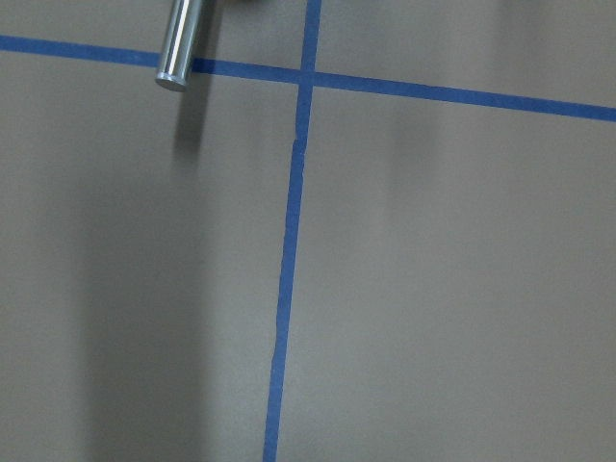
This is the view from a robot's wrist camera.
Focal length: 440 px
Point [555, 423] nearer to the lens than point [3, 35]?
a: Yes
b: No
b
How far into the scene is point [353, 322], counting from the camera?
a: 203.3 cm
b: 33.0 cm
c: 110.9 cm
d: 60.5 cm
b
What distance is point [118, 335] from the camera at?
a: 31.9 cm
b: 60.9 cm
a
